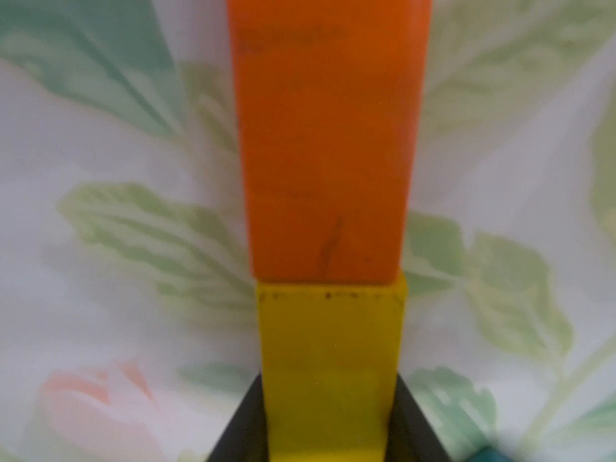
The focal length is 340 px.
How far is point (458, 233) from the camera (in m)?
0.08
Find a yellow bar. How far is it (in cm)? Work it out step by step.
Pixel: (331, 373)
Opposite edges: (263, 383), (397, 374)
Size in the image = √((397 − 263)² + (383 − 374)²) = 134 px
Actual size ≈ 3.0 cm
Depth = focal length × actual size / size in the image = 340 × 3.0 / 134 = 7.6 cm
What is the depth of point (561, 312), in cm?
8.8
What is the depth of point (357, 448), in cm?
8.2
